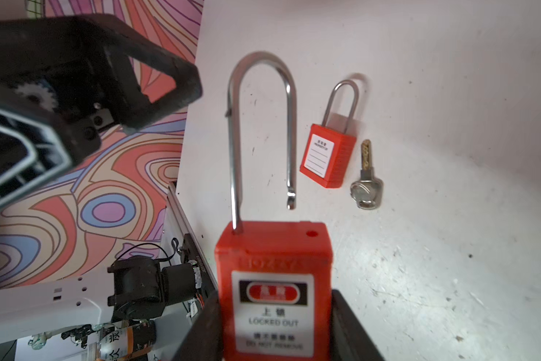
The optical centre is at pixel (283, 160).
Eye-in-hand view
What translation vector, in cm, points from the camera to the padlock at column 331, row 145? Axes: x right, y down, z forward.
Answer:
(5.0, -1.5, 20.8)
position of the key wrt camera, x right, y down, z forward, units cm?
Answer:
(7.6, 1.8, 19.6)
